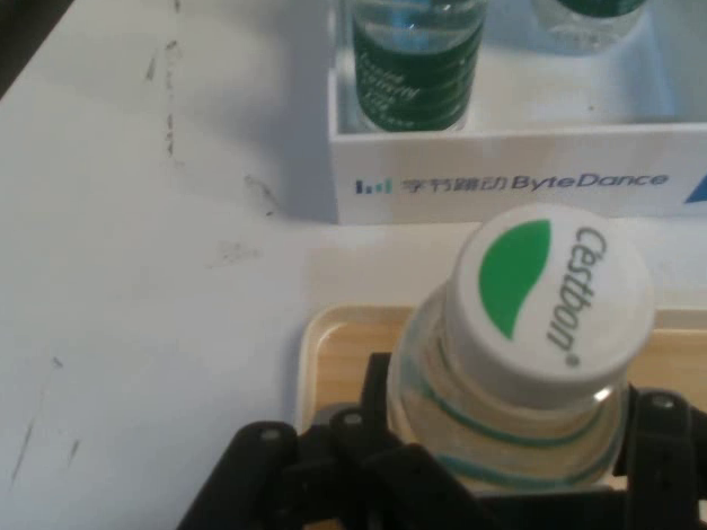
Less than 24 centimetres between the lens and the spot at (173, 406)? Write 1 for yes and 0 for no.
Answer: 0
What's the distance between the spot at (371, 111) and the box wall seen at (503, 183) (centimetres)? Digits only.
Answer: 7.3
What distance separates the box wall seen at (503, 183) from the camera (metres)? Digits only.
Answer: 0.327
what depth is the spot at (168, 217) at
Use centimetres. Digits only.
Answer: 36.5
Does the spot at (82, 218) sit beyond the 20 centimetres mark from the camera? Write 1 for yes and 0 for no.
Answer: 1
